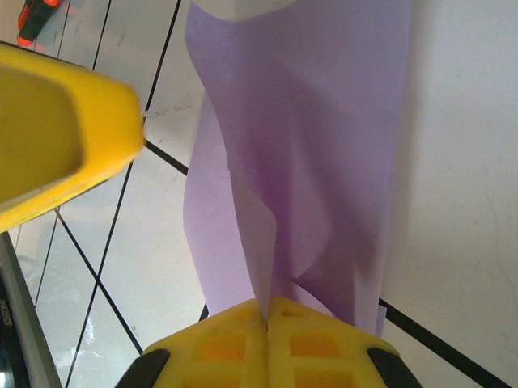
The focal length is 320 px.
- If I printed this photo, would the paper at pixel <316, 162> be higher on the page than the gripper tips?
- Yes
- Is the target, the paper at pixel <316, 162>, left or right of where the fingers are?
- Right
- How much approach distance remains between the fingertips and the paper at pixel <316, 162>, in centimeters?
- 3.4cm
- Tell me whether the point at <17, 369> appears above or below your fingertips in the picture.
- Below
